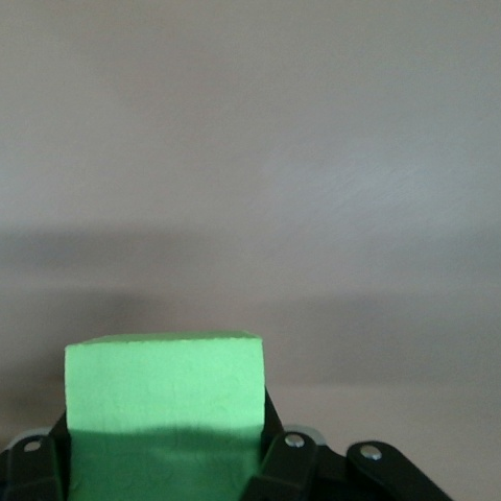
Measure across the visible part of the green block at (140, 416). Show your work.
True span ≈ 5.7 cm
Opposite edges: (67, 416), (263, 416)
Apparent span = 263 - 67 = 196 px
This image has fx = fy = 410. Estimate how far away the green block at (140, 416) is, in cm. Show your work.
Depth = focal length * true span / apparent span = 410 * 5.7 / 196 = 11.9 cm
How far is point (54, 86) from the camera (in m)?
0.292
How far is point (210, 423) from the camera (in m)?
0.115
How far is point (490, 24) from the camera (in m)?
0.275
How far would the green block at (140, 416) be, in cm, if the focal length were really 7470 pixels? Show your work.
Depth = focal length * true span / apparent span = 7470 * 5.7 / 196 = 217.2 cm
